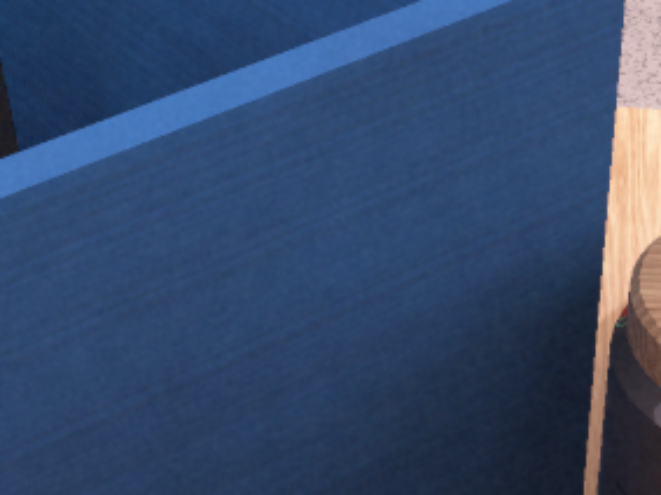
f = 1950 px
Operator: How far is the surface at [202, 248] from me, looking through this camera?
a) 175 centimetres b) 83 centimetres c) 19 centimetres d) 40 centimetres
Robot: d)
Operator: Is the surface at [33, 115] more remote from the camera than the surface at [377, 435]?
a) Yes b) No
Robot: a)
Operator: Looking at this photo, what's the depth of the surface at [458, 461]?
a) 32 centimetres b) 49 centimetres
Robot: b)
